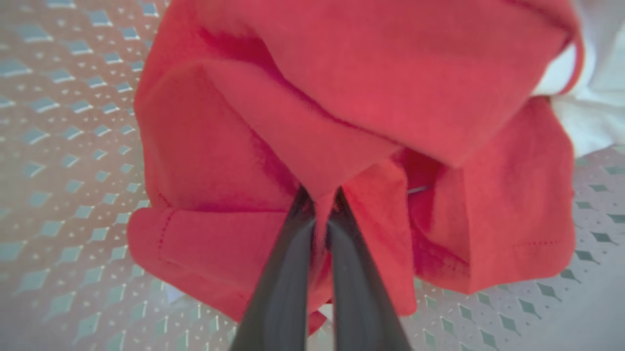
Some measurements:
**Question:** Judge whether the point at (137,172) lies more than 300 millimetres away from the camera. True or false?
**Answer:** False

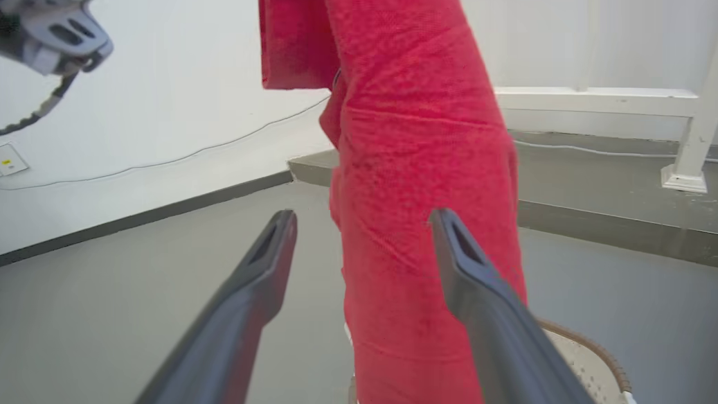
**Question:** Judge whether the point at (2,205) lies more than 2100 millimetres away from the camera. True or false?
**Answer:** False

